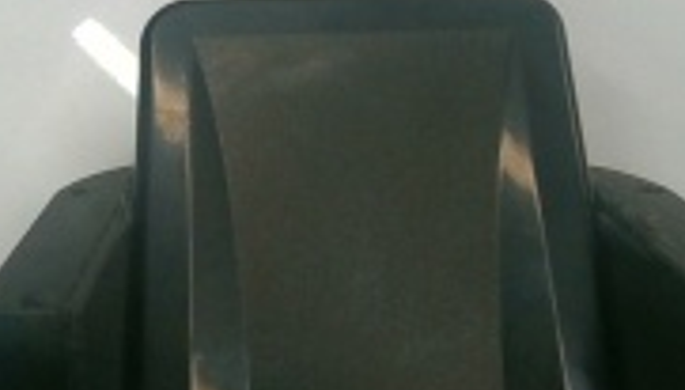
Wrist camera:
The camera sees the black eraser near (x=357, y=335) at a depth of 7.9 cm.
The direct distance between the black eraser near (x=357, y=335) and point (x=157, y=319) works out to 2.0 cm.
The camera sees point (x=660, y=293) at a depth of 7.9 cm.
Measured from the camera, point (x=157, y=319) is 8.0 cm away.
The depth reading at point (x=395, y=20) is 9.4 cm.
